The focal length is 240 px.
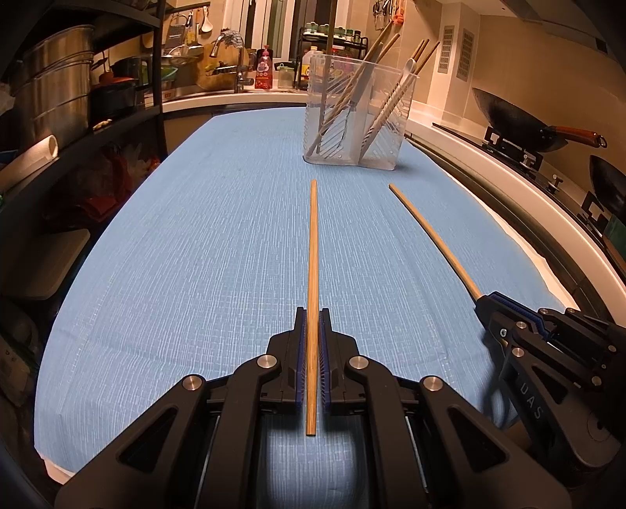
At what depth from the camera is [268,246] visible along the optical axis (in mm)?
176

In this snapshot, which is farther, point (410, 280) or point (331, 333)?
point (410, 280)

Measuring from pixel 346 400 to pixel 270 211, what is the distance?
17.8cm

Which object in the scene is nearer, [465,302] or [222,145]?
[465,302]

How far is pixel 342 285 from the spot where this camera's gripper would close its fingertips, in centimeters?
3.4

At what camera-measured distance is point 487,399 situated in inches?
3.63

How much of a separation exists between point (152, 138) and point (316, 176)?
0.88 meters

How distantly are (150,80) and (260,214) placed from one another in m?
1.08

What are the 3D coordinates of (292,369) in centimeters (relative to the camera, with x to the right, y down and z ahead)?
(-0.7, 4.0, 7.6)

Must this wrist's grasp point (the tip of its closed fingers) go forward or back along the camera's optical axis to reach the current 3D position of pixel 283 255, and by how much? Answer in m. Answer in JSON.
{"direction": "forward", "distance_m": 0.039}

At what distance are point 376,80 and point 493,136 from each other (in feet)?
2.08

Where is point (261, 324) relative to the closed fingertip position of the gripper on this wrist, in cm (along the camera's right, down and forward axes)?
(-2.8, 0.3, -0.5)

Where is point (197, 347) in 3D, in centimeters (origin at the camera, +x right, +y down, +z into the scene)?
(-6.1, 4.9, 10.9)

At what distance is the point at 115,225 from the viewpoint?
17.8cm

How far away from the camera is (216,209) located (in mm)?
209

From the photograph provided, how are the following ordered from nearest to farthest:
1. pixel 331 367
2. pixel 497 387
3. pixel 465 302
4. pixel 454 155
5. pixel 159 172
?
pixel 331 367, pixel 497 387, pixel 465 302, pixel 159 172, pixel 454 155

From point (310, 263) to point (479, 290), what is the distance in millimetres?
134

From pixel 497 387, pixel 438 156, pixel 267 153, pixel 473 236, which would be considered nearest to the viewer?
pixel 497 387

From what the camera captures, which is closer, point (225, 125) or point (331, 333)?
point (331, 333)

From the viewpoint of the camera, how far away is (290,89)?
1138 millimetres

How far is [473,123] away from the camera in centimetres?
84.9

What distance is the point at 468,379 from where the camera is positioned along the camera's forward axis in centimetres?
10.4

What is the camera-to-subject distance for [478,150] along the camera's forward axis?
42.3cm

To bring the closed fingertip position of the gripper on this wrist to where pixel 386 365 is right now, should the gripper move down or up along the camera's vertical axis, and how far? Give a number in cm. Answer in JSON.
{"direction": "down", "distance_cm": 2.3}

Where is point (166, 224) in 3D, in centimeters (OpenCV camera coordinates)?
(-13.2, -2.7, 18.5)

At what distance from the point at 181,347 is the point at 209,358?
1.8 cm

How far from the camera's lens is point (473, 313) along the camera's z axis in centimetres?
14.2
